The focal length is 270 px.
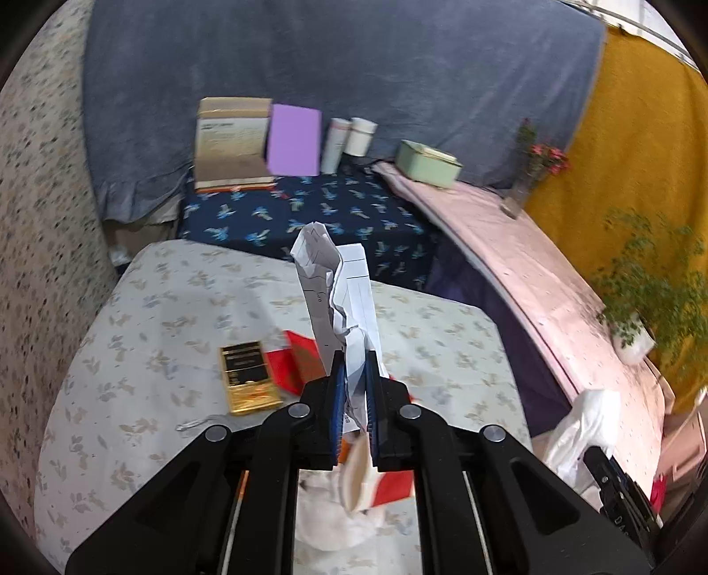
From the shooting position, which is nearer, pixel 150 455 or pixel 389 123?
pixel 150 455

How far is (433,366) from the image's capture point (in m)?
0.384

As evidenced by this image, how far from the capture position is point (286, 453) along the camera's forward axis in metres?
0.054

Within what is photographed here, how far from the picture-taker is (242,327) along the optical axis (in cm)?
34.2

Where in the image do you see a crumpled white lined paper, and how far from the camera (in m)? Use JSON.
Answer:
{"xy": [338, 283], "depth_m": 0.124}

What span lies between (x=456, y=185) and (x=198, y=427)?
1094 millimetres

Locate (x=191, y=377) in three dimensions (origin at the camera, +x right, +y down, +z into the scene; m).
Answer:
(-0.194, 0.108, 0.268)

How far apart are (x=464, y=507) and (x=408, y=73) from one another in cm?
98.4

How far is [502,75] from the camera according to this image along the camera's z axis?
2.252 feet

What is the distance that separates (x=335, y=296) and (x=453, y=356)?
1.149ft

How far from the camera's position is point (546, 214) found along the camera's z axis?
1.000 metres

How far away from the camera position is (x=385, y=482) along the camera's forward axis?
20.6 centimetres

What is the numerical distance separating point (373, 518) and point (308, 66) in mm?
972

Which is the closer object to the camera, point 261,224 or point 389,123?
point 261,224

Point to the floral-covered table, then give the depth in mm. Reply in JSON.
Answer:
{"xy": [146, 319], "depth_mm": 296}

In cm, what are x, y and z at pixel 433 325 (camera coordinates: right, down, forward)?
(13.2, 6.5, 44.7)

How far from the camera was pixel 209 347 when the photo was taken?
1.003ft

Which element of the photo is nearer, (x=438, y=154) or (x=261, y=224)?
(x=261, y=224)

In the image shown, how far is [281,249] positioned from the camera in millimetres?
559

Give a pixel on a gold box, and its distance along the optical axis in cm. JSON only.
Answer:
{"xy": [248, 376], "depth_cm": 27.8}
